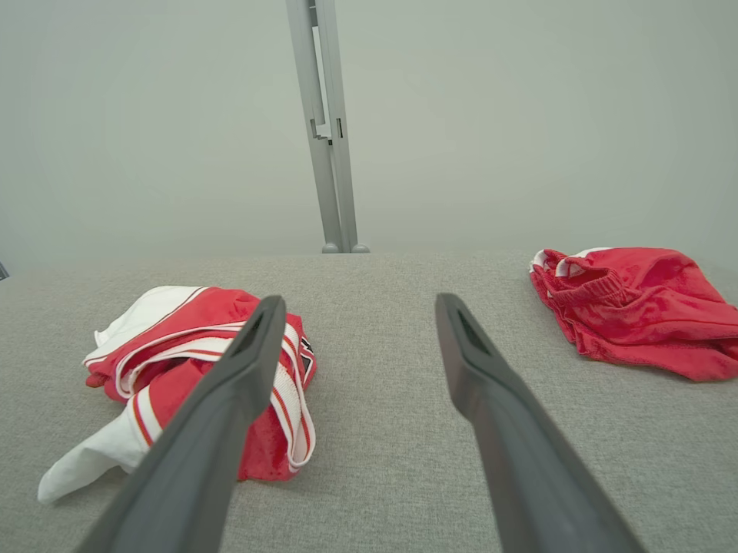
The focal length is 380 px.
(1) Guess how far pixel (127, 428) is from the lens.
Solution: 217 millimetres
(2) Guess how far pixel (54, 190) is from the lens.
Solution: 867 millimetres
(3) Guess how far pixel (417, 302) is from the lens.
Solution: 400 millimetres
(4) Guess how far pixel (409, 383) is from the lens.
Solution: 305 millimetres
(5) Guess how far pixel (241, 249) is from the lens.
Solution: 884 millimetres
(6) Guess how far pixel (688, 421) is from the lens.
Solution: 262 millimetres
